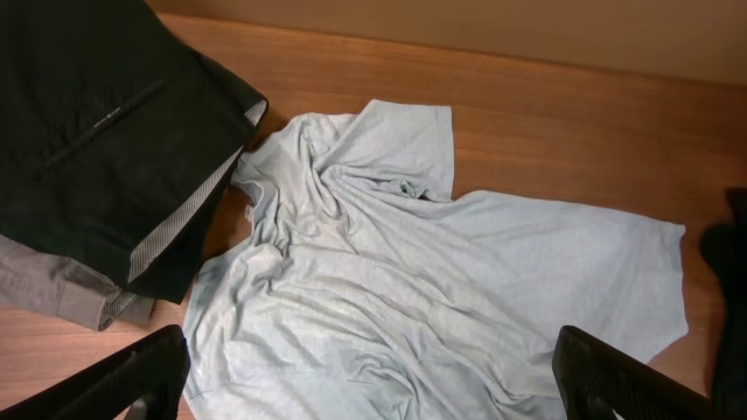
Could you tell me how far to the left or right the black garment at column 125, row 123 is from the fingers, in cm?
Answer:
left by 22.7
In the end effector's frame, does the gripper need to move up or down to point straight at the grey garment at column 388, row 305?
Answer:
down
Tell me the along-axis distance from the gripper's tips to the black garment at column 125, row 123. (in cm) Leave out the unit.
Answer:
27.2
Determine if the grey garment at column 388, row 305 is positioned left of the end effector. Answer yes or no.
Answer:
No
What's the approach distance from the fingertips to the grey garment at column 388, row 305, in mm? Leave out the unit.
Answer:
282
